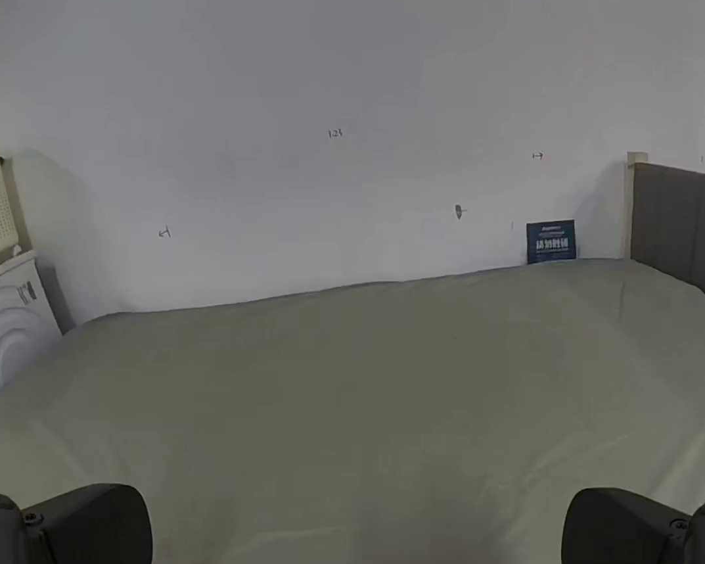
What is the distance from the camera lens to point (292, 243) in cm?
117.3

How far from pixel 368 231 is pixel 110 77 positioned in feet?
3.523

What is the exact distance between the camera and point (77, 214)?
1190 millimetres

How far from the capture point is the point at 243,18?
0.947m

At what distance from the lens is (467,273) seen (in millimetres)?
1150

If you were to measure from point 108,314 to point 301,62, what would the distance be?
1.136 meters

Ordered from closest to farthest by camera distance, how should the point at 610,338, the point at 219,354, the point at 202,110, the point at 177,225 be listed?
1. the point at 610,338
2. the point at 219,354
3. the point at 202,110
4. the point at 177,225

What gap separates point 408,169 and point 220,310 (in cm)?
72.0

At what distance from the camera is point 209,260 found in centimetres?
121.2

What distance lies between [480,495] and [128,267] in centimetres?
135.4

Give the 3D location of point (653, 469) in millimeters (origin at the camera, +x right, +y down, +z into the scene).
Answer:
(386, 233, 332)

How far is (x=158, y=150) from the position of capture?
3.607 ft

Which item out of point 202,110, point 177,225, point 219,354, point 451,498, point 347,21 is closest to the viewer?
point 451,498

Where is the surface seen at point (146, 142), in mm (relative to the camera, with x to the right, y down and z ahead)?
(-695, -478, 1092)

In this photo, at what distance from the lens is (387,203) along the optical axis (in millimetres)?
1116

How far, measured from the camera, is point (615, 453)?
1.239ft

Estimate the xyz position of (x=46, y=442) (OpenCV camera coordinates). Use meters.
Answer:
(-0.639, 0.316, 0.553)

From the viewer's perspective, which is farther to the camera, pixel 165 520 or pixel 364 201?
pixel 364 201

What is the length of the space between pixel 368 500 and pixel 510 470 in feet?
0.610

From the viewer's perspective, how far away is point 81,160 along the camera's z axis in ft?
3.667

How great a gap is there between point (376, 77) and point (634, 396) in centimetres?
101.3

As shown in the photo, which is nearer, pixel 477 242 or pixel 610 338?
pixel 610 338

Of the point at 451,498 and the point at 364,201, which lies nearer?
the point at 451,498
